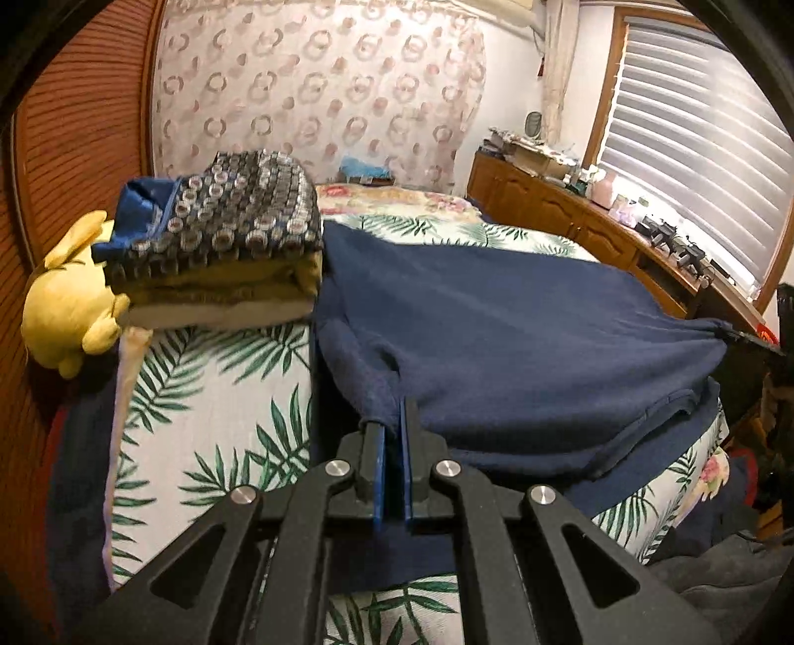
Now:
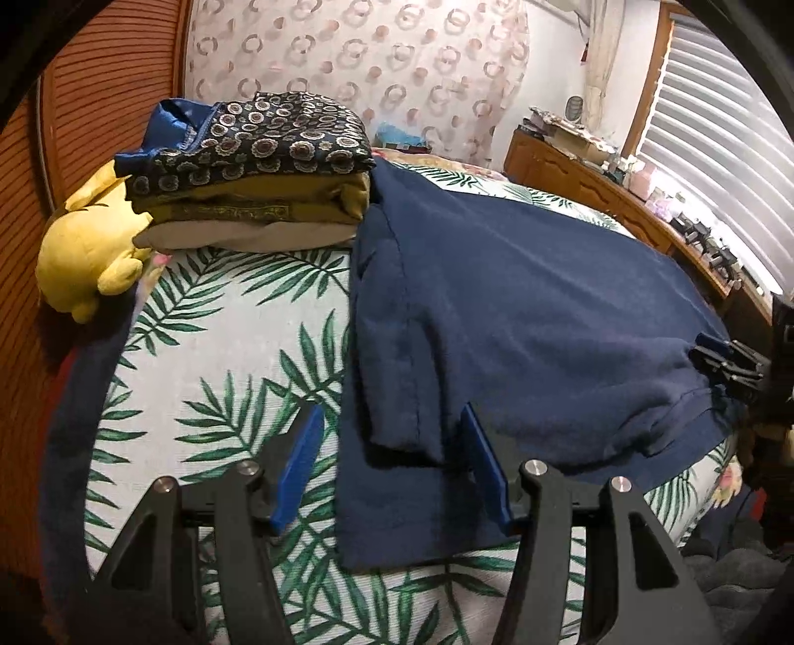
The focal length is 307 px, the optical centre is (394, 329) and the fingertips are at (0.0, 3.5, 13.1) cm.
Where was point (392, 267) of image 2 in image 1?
[345, 343]
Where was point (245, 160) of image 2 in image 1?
[208, 251]
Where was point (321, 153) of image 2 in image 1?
[274, 242]
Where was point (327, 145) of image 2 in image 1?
[279, 233]
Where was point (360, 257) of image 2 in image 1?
[317, 333]
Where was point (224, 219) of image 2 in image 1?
[195, 302]
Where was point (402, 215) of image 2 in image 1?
[353, 287]
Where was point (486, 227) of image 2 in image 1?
[436, 284]
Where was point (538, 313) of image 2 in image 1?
[489, 361]
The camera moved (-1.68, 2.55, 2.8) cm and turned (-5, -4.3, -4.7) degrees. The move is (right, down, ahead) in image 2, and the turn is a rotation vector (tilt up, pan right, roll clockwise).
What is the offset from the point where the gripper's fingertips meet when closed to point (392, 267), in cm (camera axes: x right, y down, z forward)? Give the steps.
In image 1: (345, 343)
Lens distortion: small
Without the rotation = (345, 343) rotated by (5, 4.3, 4.7) degrees = (368, 313)
Shift in y = 313 - 267 = 46 px
Pixels from centre = 313 - 329 = -16 px
Depth = (focal length * move down - pixels from centre * move ahead) / shift = (307 * 2.55 - (-16) * 2.8) / 46 = (782.85 - (-44.8)) / 46 = 827.65 / 46 = 18.0 cm
Right of the camera = (x - centre x) * depth / focal length = (392 - 394) * 18.0 / 307 = -0.1 cm
Down from the camera = (y - centre y) * depth / focal length = (267 - 329) * 18.0 / 307 = -3.6 cm
From the fingertips = (right, down, depth) - fingertips = (-0.1, -3.6, 18.0) - (0.0, 3.5, 13.1) = (-0.1, -7.1, 4.9) cm
Between the fingers? no
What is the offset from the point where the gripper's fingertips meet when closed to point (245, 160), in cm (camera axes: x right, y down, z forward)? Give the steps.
In image 1: (208, 251)
Lens distortion: too large to triangulate
Estimated depth: about 14.5 cm
Right of the camera: about -8.8 cm
Down from the camera: about -10.0 cm
From the fingertips = (right, down, depth) - fingertips = (-8.8, -10.0, 14.5) - (0.0, 3.5, 13.1) = (-8.8, -13.5, 1.4) cm
Between the fingers? no
